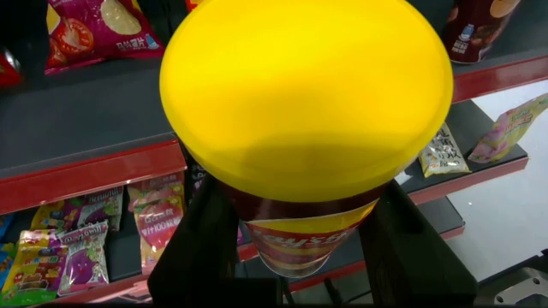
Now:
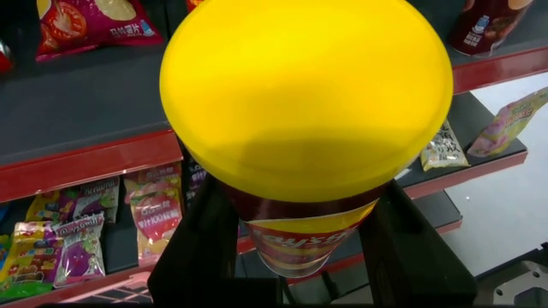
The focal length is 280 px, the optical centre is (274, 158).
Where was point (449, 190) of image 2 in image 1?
[451, 196]
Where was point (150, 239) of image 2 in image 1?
[153, 247]
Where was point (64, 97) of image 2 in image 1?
[72, 110]
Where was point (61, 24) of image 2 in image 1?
[69, 39]
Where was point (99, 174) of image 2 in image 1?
[105, 185]
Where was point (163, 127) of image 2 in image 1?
[166, 138]
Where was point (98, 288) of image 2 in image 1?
[103, 296]
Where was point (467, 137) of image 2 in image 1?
[467, 144]
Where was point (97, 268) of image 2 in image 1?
[100, 276]
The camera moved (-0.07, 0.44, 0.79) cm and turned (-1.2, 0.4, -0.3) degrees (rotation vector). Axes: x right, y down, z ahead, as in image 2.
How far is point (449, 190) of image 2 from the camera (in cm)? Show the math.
In image 1: (451, 196)
Lens distortion: small
With the camera's turn undone = (451, 196) rotated by (1.2, -0.4, 0.3) degrees = (448, 191)
Disparity in x = 448 − 449 = -1 px, too small to triangulate
Depth by eye ≈ 126.8 cm
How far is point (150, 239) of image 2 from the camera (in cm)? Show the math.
In image 1: (153, 247)
Lens distortion: small
With the camera's turn undone = (153, 247) rotated by (1.2, -0.4, 0.3) degrees = (151, 240)
Disparity in x = 151 − 150 = 1 px, too small to triangulate
Depth by eye ≈ 63.0 cm
